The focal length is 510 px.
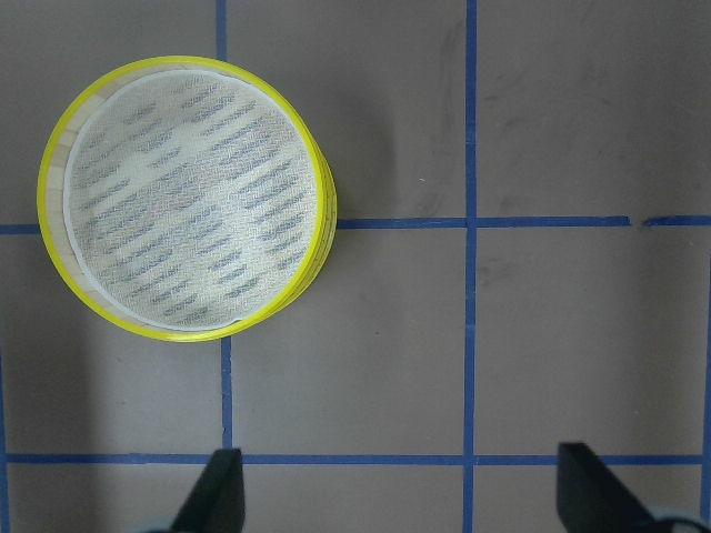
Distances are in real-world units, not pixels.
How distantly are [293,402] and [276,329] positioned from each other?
76 mm

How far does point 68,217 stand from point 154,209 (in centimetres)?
6.7

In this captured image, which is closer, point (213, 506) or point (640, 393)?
point (213, 506)

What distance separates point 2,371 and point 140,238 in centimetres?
25.0

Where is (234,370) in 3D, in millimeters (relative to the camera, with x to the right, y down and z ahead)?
(-128, 108, 516)

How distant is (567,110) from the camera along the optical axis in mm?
490

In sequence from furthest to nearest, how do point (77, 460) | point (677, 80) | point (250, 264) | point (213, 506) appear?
1. point (77, 460)
2. point (677, 80)
3. point (250, 264)
4. point (213, 506)

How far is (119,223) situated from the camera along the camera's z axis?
16.65 inches

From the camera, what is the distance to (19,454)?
1.738 ft

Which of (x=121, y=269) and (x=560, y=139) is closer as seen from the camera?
(x=121, y=269)

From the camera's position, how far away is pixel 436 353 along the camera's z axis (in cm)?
50.9

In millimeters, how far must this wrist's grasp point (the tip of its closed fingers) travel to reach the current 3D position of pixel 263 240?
287

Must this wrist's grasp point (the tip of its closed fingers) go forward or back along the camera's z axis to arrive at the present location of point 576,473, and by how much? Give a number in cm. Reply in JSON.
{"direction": "back", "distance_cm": 2.7}

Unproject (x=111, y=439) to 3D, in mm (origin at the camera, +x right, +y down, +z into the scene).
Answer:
(-257, 181, 525)

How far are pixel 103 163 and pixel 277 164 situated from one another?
142mm

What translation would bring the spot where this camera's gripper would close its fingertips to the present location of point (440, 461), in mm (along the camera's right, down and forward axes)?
(68, 139, 356)

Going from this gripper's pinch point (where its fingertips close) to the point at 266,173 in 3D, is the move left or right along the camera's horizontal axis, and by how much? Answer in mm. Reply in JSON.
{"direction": "left", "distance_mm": 89}

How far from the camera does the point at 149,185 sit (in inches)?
16.56

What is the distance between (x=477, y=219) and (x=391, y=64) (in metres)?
0.170

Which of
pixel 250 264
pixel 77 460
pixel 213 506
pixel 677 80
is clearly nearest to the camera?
pixel 213 506

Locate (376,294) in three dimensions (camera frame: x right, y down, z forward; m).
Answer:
(0.014, 0.031, 0.507)

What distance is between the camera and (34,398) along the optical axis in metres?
0.525

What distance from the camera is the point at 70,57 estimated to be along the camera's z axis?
502mm

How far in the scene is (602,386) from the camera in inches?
19.92

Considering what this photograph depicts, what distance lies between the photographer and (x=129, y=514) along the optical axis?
53.0cm

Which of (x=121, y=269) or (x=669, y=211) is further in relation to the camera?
(x=669, y=211)

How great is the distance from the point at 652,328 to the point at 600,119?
0.209m
